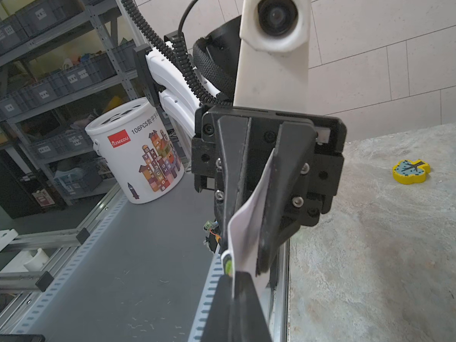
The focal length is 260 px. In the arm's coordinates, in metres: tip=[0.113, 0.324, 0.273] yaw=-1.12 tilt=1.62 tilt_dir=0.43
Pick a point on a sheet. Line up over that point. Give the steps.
Sheet: at (250, 213)
Where the gripper would land: below the picture
Offset right in the picture ≈ 0.010 m
Offset up in the picture ≈ 0.024 m
Picture right, in the arm's axes = (cos(yaw), sin(yaw)) = (cos(-1.12), sin(-1.12)) = (0.436, -0.900)
Picture up, in the arm's axes = (-sin(yaw), cos(yaw)) = (0.900, 0.436)
Move = offset right × picture right + offset up × picture up = 0.010 × (0.436, -0.900) + 0.024 × (0.900, 0.436) = (0.026, 0.001) m
Target = tip + move = (0.113, 0.324) + (0.026, 0.001) = (0.139, 0.325) m
Distance to move = √(0.026² + 0.001²) = 0.026 m
Lined up already (within 0.02 m)? 0.026 ≥ 0.02, so no
